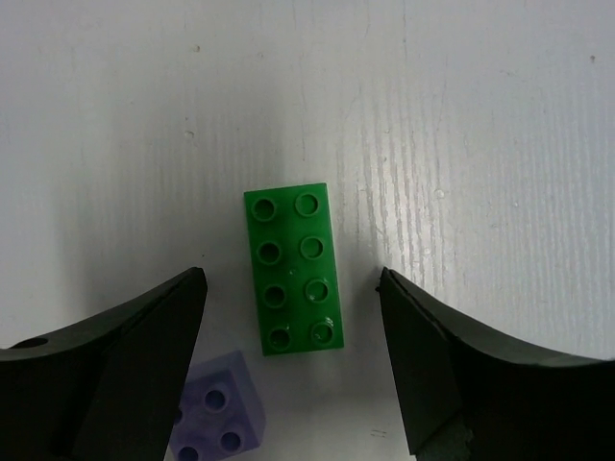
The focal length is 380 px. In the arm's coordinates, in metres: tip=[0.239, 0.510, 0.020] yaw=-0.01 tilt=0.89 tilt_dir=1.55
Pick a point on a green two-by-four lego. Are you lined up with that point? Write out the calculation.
Green two-by-four lego: at (293, 271)
Spot straight below the gripper: (291, 277)
Error right in the picture: about 0.001 m
Error up in the picture: about 0.003 m
Picture right, in the arm's axes = (cos(yaw), sin(yaw)) = (cos(-0.01), sin(-0.01)) = (1.000, -0.010)
Picture up, in the arm's axes = (-sin(yaw), cos(yaw)) = (0.010, 1.000)
Move = error right * picture right + error up * picture up = 0.001 * (1.000, -0.010) + 0.003 * (0.010, 1.000) = (0.001, 0.003) m
New position = tip + move = (0.239, 0.510) + (0.001, 0.003) = (0.240, 0.513) m
Distance to move = sqrt(0.001^2 + 0.003^2) = 0.003 m
Lined up (within 0.02 m)? 0.003 < 0.02, so yes
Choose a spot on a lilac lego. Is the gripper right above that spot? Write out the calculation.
Lilac lego: at (213, 420)
Spot straight below the gripper: (291, 277)
Error right in the picture: about -0.027 m
Error up in the picture: about -0.049 m
Picture right, in the arm's axes = (cos(yaw), sin(yaw)) = (cos(-0.01), sin(-0.01)) = (1.000, -0.010)
Picture up, in the arm's axes = (-sin(yaw), cos(yaw)) = (0.010, 1.000)
Move = error right * picture right + error up * picture up = -0.027 * (1.000, -0.010) + (-0.049) * (0.010, 1.000) = (-0.027, -0.049) m
New position = tip + move = (0.239, 0.510) + (-0.027, -0.049) = (0.212, 0.461) m
Distance to move = sqrt((-0.027)^2 + (-0.049)^2) = 0.056 m
Lined up (within 0.02 m)? 0.056 >= 0.02, so no
